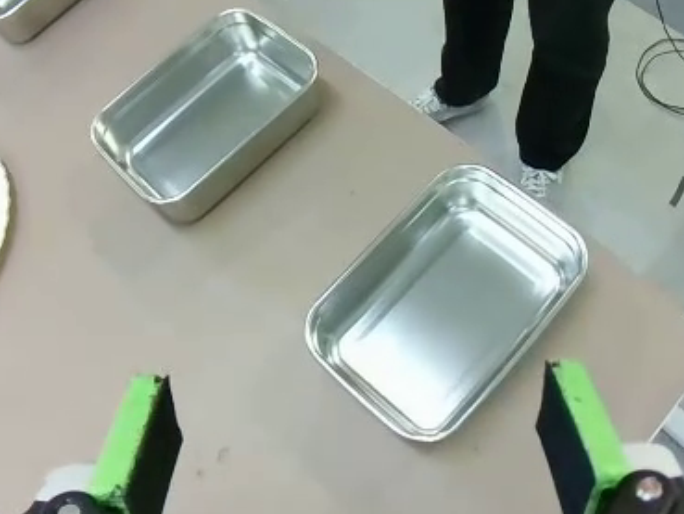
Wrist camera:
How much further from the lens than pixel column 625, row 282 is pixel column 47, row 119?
13.2 centimeters
